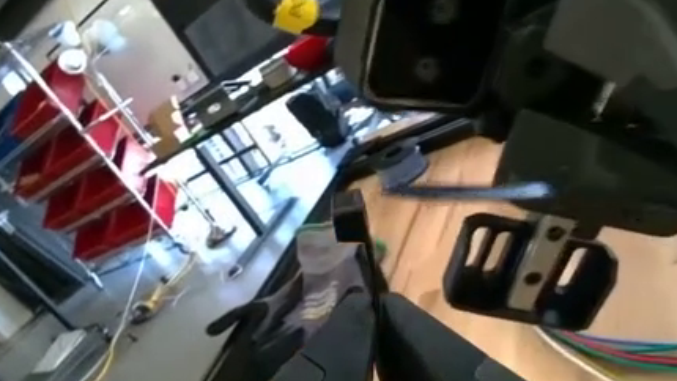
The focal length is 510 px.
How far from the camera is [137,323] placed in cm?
334.7

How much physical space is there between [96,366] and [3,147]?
170.5 cm

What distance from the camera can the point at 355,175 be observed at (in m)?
0.727

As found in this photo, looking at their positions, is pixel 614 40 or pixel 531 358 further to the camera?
pixel 531 358

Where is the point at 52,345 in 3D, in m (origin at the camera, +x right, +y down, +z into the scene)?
(-2.016, 1.093, 3.468)

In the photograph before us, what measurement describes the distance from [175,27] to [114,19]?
38.8cm

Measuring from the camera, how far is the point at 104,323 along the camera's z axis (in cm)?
357.4

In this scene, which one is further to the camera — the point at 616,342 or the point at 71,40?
the point at 71,40

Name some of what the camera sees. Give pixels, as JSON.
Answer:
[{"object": "thin black zip tie strip", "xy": [369, 263]}]

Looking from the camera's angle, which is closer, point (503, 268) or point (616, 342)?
point (503, 268)

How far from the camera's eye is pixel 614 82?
11.8 cm

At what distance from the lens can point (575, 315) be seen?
186mm

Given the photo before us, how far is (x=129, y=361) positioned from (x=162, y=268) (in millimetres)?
1104

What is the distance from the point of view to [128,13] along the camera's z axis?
3430mm

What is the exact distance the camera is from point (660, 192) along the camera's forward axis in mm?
101

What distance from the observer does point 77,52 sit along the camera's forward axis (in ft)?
10.138

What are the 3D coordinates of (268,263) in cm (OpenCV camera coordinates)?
(-41.4, 43.5, 298.5)

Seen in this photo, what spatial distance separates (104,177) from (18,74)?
85.7 centimetres
